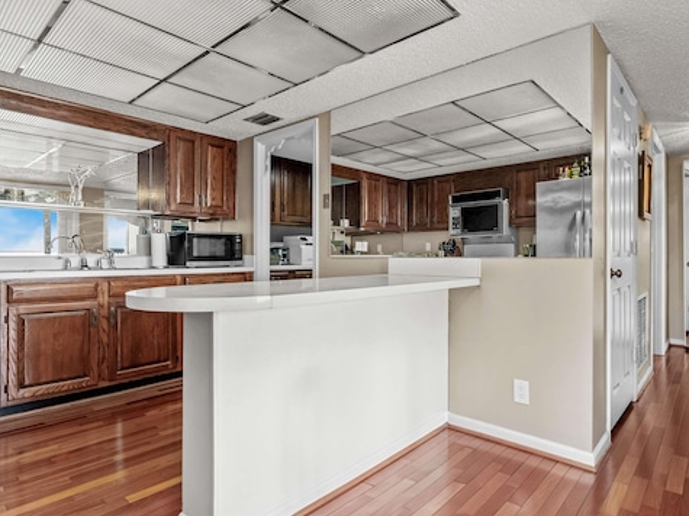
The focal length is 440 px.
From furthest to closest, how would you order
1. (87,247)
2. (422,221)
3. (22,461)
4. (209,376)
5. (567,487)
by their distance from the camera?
(87,247) > (422,221) > (22,461) > (567,487) > (209,376)

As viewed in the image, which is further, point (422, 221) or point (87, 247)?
point (87, 247)

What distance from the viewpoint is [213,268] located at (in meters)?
4.01

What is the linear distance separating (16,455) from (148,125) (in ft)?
8.36

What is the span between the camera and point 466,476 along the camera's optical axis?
2.07m

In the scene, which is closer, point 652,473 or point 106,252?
point 652,473

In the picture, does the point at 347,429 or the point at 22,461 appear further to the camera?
the point at 22,461

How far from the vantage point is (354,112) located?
11.0 feet

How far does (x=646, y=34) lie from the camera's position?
7.08 ft

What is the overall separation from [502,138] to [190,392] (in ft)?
7.56

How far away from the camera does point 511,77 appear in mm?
2465

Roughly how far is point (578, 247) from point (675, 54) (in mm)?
1327

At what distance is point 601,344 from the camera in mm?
2227

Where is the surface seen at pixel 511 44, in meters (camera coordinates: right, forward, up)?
(0.92, 2.33, 1.17)

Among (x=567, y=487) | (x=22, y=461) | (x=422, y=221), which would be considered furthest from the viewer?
(x=422, y=221)

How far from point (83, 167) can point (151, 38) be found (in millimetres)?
2010

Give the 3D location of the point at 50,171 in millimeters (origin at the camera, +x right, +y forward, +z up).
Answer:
(-2354, 3860, 697)

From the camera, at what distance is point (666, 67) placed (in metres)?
2.52

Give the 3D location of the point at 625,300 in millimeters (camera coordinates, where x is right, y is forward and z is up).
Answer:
(1864, 2736, -283)

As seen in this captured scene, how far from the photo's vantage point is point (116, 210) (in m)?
4.06

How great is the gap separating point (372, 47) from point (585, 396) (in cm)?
217

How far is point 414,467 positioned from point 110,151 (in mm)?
3614

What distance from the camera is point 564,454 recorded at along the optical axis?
216 cm
